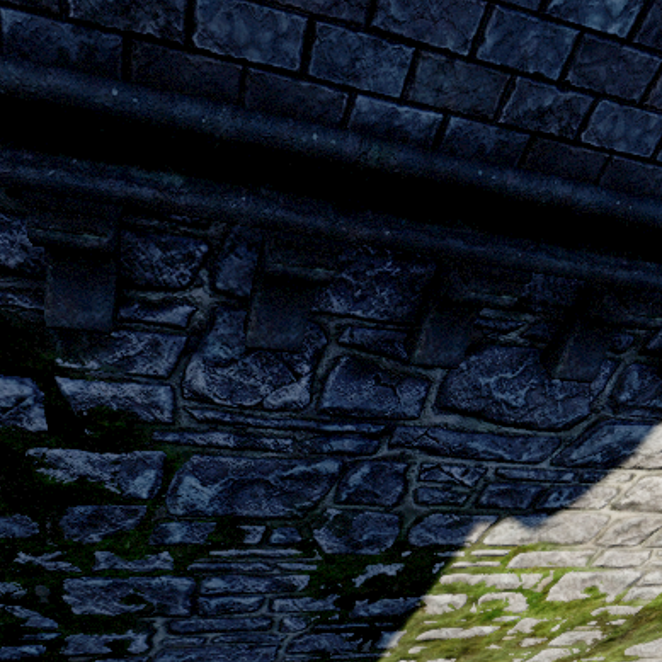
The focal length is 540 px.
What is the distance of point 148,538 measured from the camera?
4.35 meters

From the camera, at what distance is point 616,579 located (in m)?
6.23

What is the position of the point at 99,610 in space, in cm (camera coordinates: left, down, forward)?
(210, 253, 495)

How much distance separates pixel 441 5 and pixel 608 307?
6.74 ft

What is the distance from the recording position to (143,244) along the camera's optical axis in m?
2.73

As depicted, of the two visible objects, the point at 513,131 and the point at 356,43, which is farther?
the point at 513,131

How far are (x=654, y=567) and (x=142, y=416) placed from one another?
5.95m

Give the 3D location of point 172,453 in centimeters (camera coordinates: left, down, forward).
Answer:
(109, 85, 375)

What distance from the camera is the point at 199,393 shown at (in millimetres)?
3436

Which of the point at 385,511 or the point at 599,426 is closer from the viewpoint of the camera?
the point at 599,426

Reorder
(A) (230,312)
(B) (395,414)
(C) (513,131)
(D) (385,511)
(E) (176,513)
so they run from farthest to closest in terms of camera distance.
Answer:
(D) (385,511), (E) (176,513), (B) (395,414), (A) (230,312), (C) (513,131)

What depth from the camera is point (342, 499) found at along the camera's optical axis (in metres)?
4.40

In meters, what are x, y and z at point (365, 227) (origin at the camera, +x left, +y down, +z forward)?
(-0.15, -0.45, 2.36)

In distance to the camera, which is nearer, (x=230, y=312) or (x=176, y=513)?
(x=230, y=312)

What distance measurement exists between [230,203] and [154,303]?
101cm

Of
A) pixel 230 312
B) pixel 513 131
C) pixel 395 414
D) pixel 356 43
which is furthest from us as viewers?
pixel 395 414

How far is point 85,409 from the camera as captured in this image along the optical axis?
3376mm

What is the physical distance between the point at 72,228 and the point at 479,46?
5.63 feet

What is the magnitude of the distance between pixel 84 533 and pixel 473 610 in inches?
171

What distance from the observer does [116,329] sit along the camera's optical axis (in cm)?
303

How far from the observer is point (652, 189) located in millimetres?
2374

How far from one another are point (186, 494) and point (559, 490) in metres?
3.19

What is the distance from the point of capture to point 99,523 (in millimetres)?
4128
